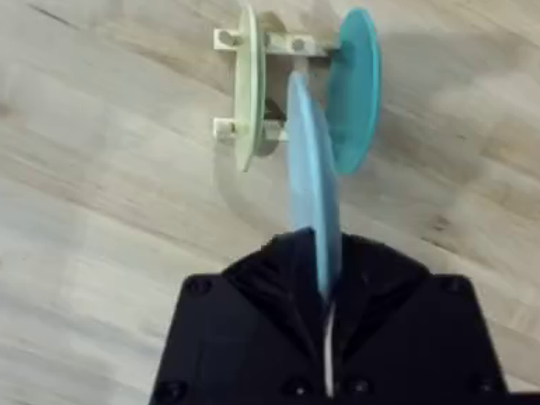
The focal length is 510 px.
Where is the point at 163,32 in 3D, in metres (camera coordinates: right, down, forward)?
(-0.083, -0.134, 0.417)

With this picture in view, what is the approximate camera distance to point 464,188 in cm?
44.2

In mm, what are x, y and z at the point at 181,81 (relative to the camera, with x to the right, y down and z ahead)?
(-70, -97, 426)

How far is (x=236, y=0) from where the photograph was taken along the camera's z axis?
0.410 m

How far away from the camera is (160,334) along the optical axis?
0.478 meters

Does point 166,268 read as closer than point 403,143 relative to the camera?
No

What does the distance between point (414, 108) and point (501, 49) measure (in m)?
0.087

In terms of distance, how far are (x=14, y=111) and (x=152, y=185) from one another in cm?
12.0

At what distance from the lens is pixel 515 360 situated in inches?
18.91

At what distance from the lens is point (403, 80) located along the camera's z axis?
0.422 metres

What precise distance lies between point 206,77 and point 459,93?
8.30 inches

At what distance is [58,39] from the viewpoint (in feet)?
1.378

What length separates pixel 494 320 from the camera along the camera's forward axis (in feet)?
1.545

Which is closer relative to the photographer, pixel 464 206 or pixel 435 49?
pixel 435 49

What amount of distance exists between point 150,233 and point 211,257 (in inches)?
2.17

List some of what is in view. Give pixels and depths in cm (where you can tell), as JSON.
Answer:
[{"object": "dish rack", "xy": [254, 90], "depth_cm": 30.8}, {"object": "pale blue plate", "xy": [316, 175]}]

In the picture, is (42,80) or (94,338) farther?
(94,338)

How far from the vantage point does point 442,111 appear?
42.7 cm
